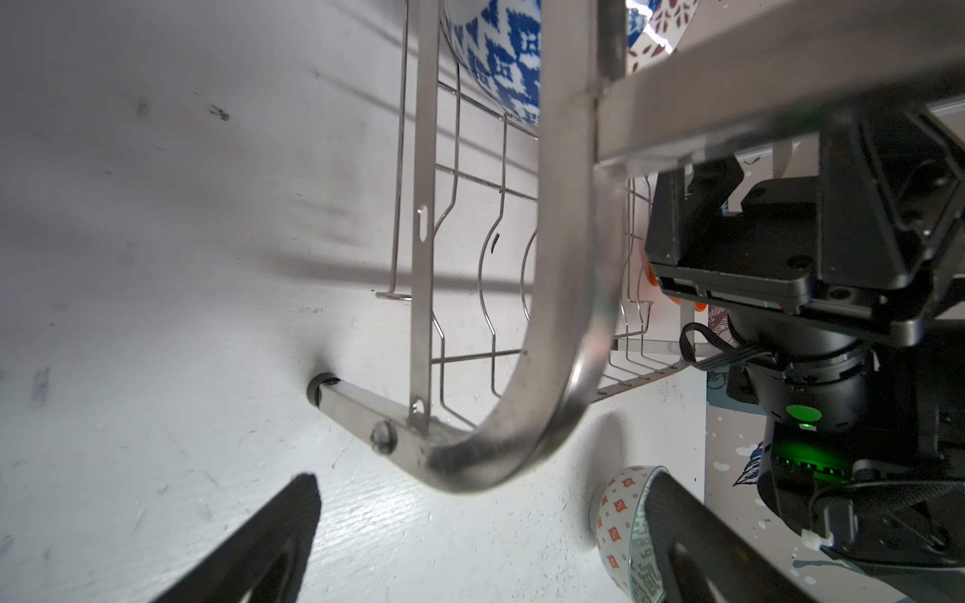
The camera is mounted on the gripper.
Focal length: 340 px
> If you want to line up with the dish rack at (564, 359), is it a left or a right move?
right
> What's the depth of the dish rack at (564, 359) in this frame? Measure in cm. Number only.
5.8
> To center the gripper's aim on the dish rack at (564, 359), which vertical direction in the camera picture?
up
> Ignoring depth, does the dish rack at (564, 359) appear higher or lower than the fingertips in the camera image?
higher
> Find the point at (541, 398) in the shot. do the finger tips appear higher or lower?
lower
